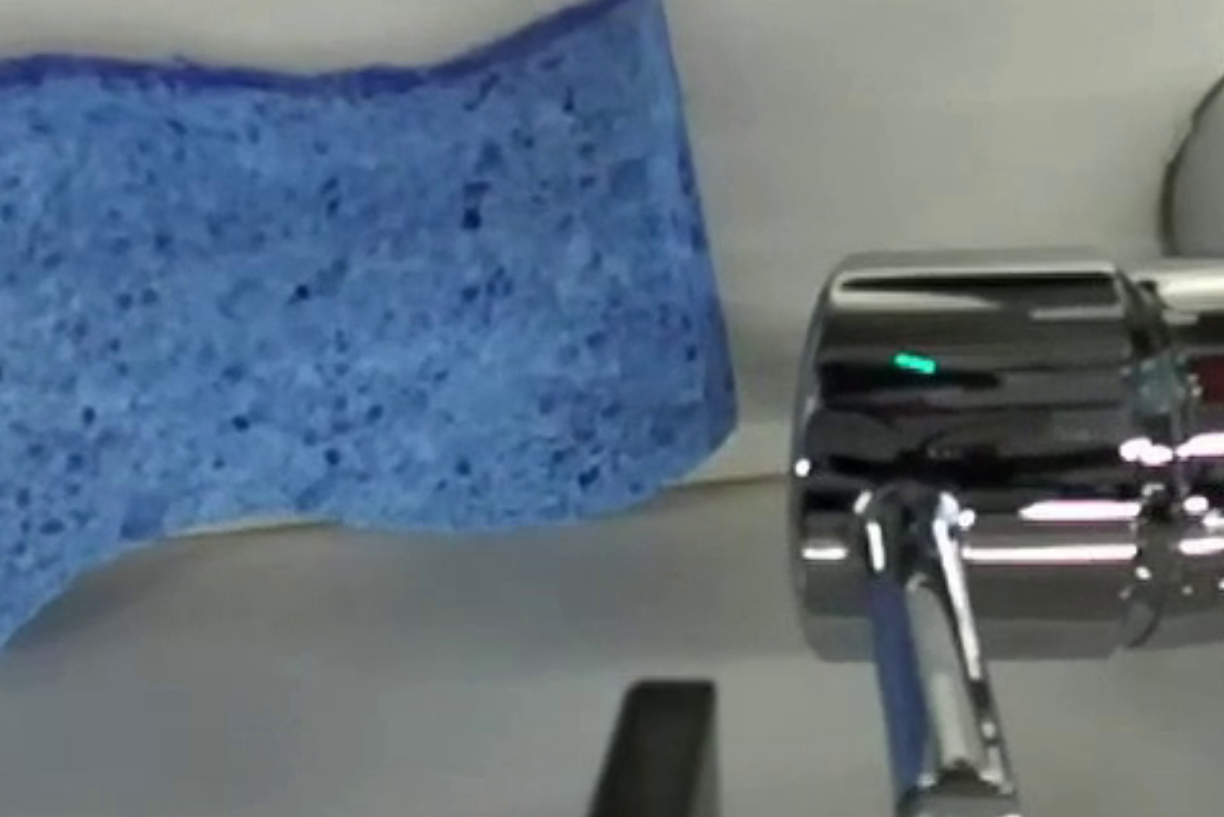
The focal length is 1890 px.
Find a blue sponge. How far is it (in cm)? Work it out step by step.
Location: (256, 315)
Opposite edges: (178, 63), (282, 518)
Span in pixels = √((282 - 178)² + (518 - 63)²) = 467 px
True span ≈ 6.0 cm
Distance from the camera = focal length · true span / span in pixels = 1890 · 6.0 / 467 = 24.3 cm
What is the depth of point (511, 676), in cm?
26.0
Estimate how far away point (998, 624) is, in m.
0.21
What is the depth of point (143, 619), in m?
0.26
